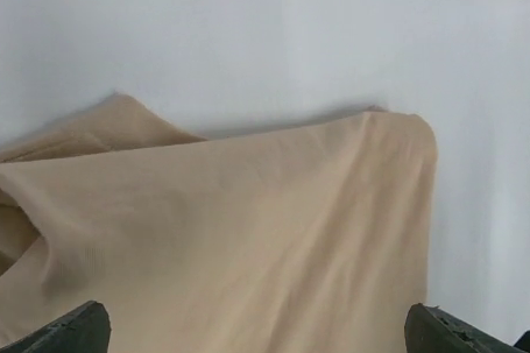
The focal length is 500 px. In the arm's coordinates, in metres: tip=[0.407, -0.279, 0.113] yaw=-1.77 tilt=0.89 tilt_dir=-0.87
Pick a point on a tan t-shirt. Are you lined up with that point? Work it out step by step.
Tan t-shirt: at (224, 295)
Where the gripper would land if lowered vertically: (162, 266)
Error right in the image ≈ 0.032 m
Error up in the image ≈ -0.020 m
Image right, in the arm's axes = (cos(yaw), sin(yaw)) = (cos(-1.77), sin(-1.77)) = (-0.198, -0.980)
Image up, in the arm's axes = (-sin(yaw), cos(yaw)) = (0.980, -0.198)
Move = error right × image right + error up × image up = 0.032 × (-0.198, -0.980) + (-0.020) × (0.980, -0.198) = (-0.026, -0.027) m
Goal = tip + move = (0.407, -0.279) + (-0.026, -0.027) = (0.381, -0.306) m
Distance to move = √((-0.026)² + (-0.027)²) = 0.037 m
Lined up (within 0.02 m)? 0.037 ≥ 0.02, so no
